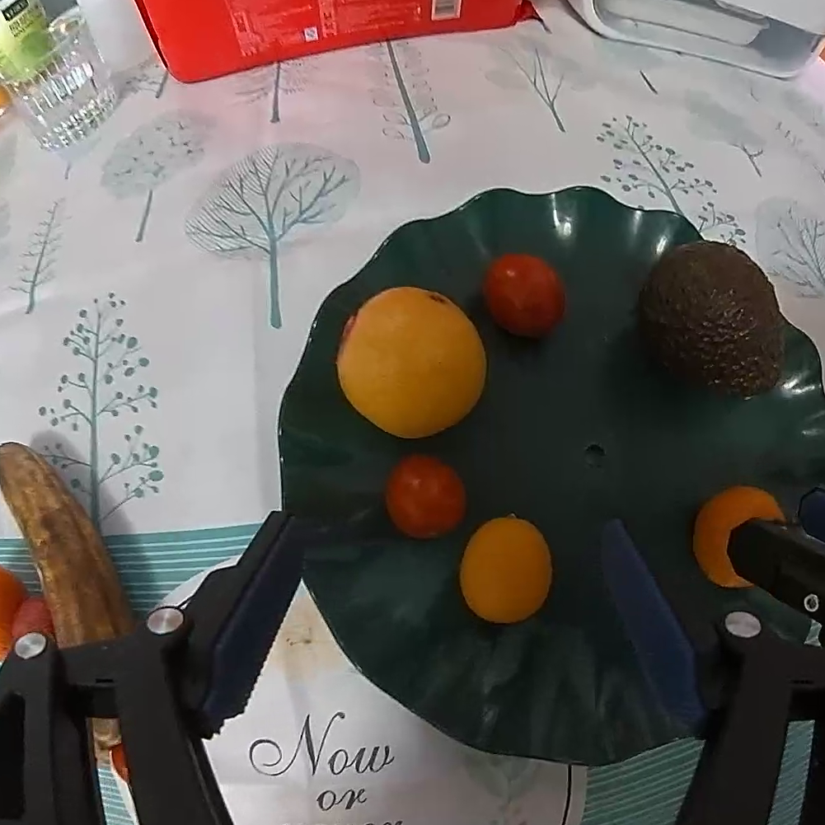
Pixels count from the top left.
Planning a pinch grasp: is the large yellow orange at (411, 362) narrower than the 10cm finger gap? yes
Who's farther from the camera here, the large yellow orange at (411, 362) or the dark green plate at (581, 432)? dark green plate
Is the breadth of the red tomato at (425, 492) smaller than 7cm? yes
distance camera the red tomato at (425, 492)
In centimetres, please. Number only. 17.1
